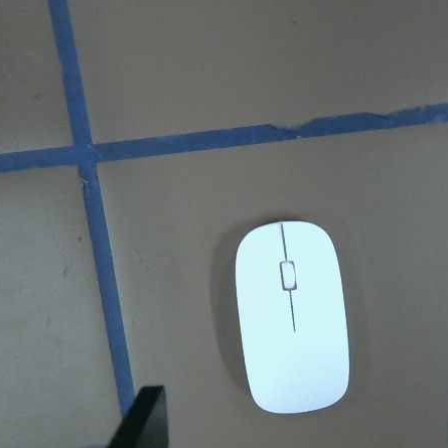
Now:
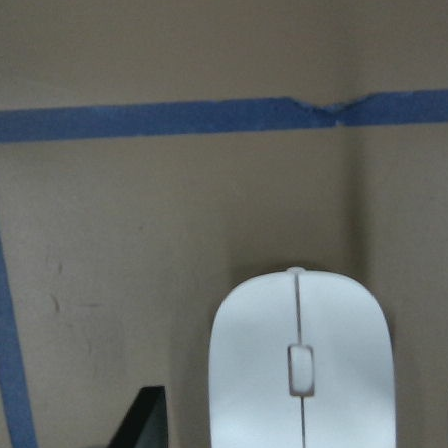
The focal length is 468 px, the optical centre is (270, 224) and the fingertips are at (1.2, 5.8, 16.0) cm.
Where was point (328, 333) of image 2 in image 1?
[302, 254]
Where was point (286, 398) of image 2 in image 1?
[281, 292]
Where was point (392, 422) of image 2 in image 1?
[342, 305]
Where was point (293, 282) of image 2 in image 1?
[280, 227]
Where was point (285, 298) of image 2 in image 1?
[276, 236]
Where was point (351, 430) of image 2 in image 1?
[319, 308]
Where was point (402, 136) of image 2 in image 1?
[334, 141]
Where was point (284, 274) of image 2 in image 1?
[274, 224]
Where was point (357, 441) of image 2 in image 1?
[323, 314]
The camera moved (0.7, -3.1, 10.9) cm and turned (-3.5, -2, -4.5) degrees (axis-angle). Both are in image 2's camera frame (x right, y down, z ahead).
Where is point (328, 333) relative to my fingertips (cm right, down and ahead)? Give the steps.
In image 1: (302, 254)
Lens distortion: small
Corrected for the turn = (302, 254) rotated by (3.5, 2, 4.5) degrees = (317, 229)
Disparity in y = 229 - 333 = -104 px
Pixels from centre = 229 - 224 = 5 px
Depth = (focal length * move down - pixels from centre * move ahead) / disparity = (468 * (-3.1) - 5 * 10.9) / (-104) = (-1450.8 - 54.5) / (-104) = -1505.3 / (-104) = 14.5 cm
Right of the camera = (x - centre x) * depth / focal length = (328 - 270) * 14.5 / 468 = 1.8 cm
Down from the camera = (y - centre y) * depth / focal length = (333 - 224) * 14.5 / 468 = 3.4 cm
From the fingertips = (right, down, depth) - fingertips = (1.8, 3.4, 14.5) - (1.2, 5.8, 16.0) = (0.6, -2.4, -1.5) cm
Between the fingers? no
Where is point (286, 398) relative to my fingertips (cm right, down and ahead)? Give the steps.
In image 1: (281, 292)
Lens distortion: small
Corrected for the turn = (281, 292) rotated by (3.5, 2, 4.5) degrees = (293, 264)
Disparity in y = 264 - 398 = -134 px
Pixels from centre = 264 - 224 = 40 px
Depth = (focal length * move down - pixels from centre * move ahead) / disparity = (468 * (-3.1) - 40 * 10.9) / (-134) = (-1450.8 - 436) / (-134) = -1886.8 / (-134) = 14.1 cm
Right of the camera = (x - centre x) * depth / focal length = (286 - 270) * 14.1 / 468 = 0.5 cm
Down from the camera = (y - centre y) * depth / focal length = (398 - 224) * 14.1 / 468 = 5.2 cm
From the fingertips = (right, down, depth) - fingertips = (0.5, 5.2, 14.1) - (1.2, 5.8, 16.0) = (-0.7, -0.6, -1.9) cm
Between the fingers? yes
